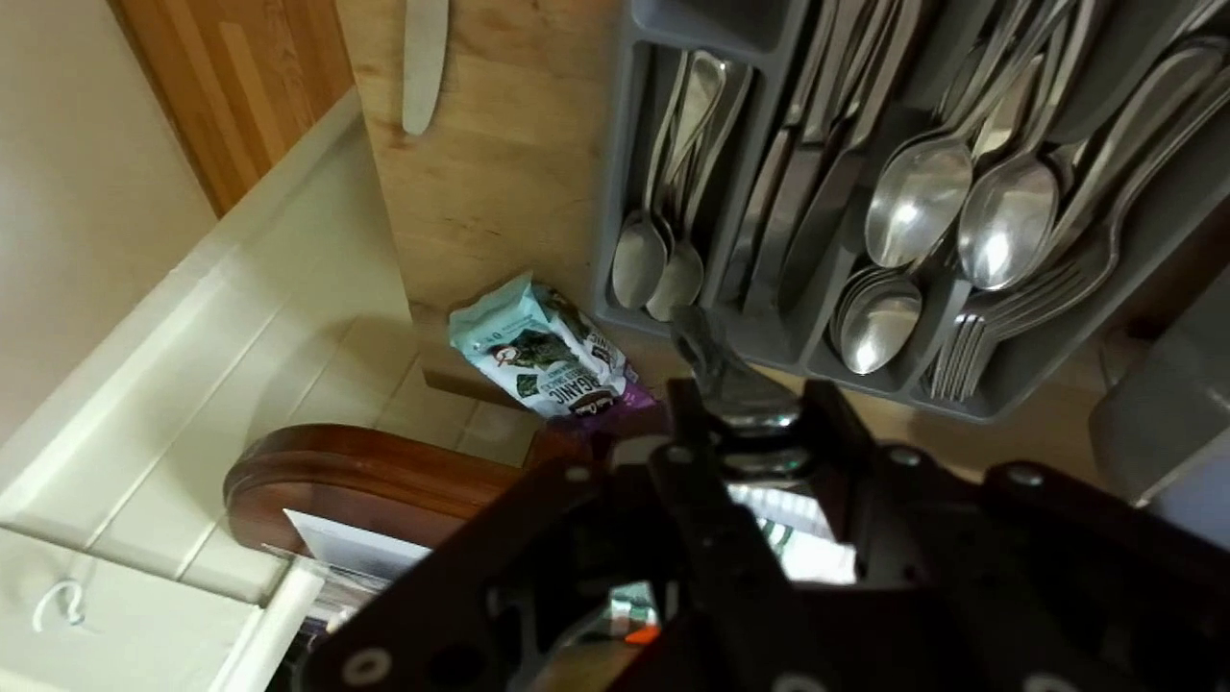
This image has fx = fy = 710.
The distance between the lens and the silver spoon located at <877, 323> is 39.7 cm.
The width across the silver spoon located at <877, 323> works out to 4.0 cm.
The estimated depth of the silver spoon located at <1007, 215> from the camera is 32.5 cm.
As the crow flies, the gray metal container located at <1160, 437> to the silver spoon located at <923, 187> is 15.1 cm.
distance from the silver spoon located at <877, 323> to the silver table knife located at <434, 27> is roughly 28.6 cm
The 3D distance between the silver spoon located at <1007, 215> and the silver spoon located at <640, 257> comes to 18.7 cm.
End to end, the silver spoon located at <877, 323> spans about 6.0 cm.
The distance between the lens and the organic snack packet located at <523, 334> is 47.3 cm.
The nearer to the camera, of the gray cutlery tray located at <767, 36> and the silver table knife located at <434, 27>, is the gray cutlery tray.
